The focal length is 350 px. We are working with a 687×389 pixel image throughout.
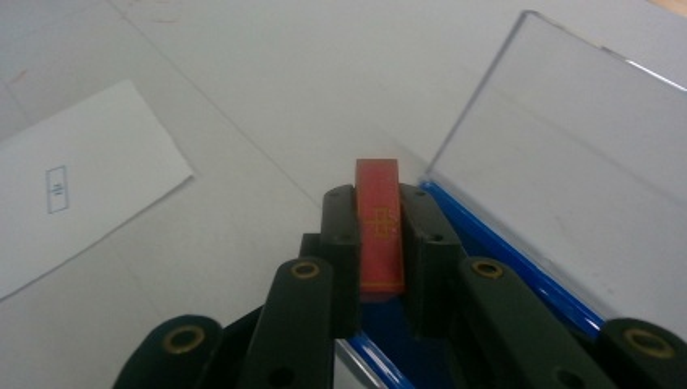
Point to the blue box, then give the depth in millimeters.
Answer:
(486,243), 161 millimeters

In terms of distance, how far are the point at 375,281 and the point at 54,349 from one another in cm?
16.2

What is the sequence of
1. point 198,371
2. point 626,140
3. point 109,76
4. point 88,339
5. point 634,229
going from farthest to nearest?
1. point 109,76
2. point 626,140
3. point 634,229
4. point 88,339
5. point 198,371

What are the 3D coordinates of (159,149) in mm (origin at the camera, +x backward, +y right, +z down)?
(-207, -108, -26)

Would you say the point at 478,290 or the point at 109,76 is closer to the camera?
the point at 478,290

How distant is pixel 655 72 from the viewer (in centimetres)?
23.9

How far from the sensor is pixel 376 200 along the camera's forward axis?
0.09 metres

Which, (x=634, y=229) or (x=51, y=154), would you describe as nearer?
(x=634, y=229)

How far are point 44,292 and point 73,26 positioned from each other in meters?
0.20

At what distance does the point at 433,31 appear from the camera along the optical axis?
256 millimetres

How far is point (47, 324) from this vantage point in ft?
0.53

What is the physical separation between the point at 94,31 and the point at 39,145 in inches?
4.06

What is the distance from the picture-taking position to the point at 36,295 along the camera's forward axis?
0.551 feet

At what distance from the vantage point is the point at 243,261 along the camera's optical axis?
0.17 m

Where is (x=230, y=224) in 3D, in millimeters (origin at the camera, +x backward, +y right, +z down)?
(-185, -59, 16)

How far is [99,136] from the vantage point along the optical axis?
21.3cm

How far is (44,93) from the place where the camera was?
23.1cm

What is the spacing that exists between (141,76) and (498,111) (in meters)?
0.23
